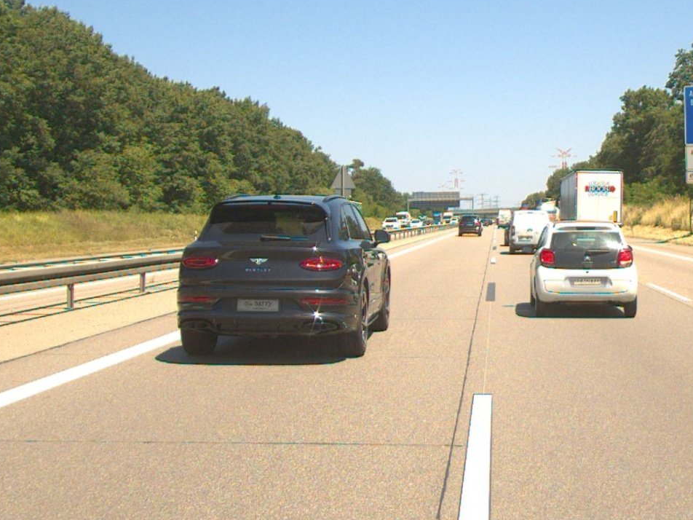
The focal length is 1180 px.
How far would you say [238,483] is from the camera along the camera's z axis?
6.85 m

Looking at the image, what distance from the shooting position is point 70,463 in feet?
24.5

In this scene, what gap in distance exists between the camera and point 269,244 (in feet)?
34.2

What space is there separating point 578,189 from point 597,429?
54.7m

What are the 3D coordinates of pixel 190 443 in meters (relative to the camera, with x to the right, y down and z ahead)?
(-1.03, 1.16, 8.08)

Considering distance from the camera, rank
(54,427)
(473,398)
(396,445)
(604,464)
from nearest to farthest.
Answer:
(604,464), (396,445), (54,427), (473,398)

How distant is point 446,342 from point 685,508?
8.18 m

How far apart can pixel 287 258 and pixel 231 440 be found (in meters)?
2.54

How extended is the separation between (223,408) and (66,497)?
9.51 feet

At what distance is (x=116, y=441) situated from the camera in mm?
8208

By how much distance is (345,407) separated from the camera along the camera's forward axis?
30.6ft

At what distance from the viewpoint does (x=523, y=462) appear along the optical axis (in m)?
7.20

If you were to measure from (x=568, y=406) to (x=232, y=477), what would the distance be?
3302 millimetres

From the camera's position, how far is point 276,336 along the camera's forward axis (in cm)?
1029

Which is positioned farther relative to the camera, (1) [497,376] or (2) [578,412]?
(1) [497,376]

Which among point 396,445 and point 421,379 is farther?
point 421,379

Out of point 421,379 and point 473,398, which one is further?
point 421,379

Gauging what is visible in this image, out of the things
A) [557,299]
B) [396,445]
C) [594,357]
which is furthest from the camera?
[557,299]

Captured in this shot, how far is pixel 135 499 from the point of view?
6.52m

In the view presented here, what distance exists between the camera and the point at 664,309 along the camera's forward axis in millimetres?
18527

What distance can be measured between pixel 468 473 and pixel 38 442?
3.06 m

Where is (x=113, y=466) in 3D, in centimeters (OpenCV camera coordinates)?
(-140, 120, 743)

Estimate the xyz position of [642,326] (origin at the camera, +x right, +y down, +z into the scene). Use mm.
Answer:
(4000, 872, 15673)
